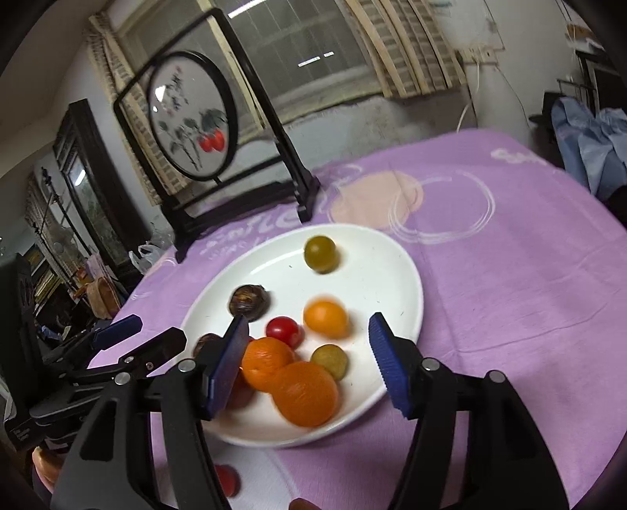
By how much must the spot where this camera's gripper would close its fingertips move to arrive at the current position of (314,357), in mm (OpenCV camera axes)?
(2, 37, 34)

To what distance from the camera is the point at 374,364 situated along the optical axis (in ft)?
0.531

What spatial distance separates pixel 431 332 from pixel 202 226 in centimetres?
53.5

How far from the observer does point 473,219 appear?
0.226 meters

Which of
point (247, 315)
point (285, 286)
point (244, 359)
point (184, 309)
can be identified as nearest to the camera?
point (244, 359)

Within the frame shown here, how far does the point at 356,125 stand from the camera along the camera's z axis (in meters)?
0.897

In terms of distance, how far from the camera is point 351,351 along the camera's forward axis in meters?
0.182

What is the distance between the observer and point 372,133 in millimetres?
909

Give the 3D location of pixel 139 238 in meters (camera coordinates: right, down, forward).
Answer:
(-1.155, -0.122, 1.329)

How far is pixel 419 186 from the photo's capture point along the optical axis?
31.9cm

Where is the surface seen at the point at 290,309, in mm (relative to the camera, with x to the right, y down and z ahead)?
(-21, 56, 251)

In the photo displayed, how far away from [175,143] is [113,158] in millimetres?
1278

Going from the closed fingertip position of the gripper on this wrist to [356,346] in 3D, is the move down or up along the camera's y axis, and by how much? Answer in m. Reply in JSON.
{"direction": "down", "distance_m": 0.037}

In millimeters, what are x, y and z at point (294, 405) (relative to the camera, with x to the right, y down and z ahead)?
(-9, 87, 122)

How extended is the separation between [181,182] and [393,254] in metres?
1.186

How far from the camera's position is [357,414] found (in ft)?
0.375

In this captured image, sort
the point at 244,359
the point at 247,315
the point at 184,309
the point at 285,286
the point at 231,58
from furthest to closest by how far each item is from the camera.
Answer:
the point at 231,58 > the point at 184,309 > the point at 285,286 > the point at 247,315 > the point at 244,359

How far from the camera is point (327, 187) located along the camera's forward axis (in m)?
0.469

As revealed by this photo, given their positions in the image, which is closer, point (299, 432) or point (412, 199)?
point (299, 432)

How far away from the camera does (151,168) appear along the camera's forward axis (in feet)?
1.538

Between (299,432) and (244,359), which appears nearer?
(299,432)

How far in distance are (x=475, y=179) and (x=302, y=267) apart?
273 millimetres

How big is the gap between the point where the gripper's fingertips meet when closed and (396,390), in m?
0.063

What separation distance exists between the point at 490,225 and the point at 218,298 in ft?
1.106

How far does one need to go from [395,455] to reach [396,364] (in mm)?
92

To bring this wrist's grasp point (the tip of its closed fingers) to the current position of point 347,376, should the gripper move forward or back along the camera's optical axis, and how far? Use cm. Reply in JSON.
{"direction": "forward", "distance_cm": 3.6}

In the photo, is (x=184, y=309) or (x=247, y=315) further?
(x=184, y=309)
